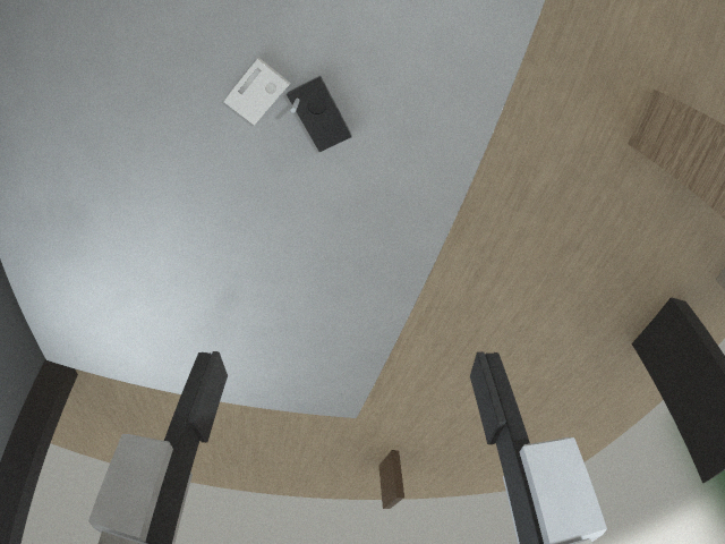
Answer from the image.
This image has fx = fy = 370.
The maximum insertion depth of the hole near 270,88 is 0.003 m.
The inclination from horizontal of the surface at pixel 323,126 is 0 deg.
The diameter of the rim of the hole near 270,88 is 0.012 m.
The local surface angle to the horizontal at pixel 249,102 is 0 deg.
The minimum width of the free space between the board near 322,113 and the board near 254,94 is 0.004 m.
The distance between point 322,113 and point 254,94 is 0.078 m.
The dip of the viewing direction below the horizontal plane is 50 deg.
